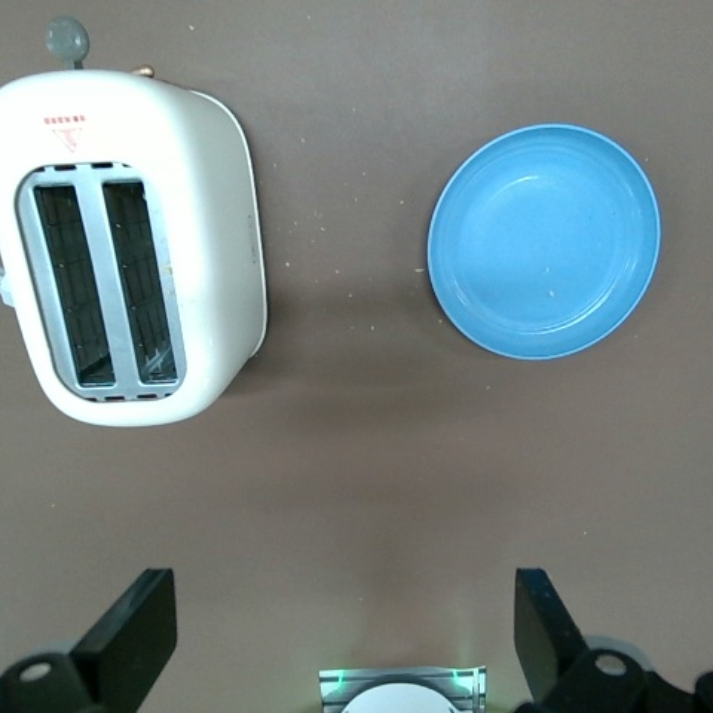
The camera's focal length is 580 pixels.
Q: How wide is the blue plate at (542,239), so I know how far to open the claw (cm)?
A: Just about 19.7 centimeters.
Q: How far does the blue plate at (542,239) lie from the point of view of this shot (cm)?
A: The blue plate at (542,239) sits about 50.6 centimeters away.
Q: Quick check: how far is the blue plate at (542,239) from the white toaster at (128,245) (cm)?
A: The distance is about 33.5 centimeters.
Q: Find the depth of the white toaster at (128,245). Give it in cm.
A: Maybe 37.4 centimeters.
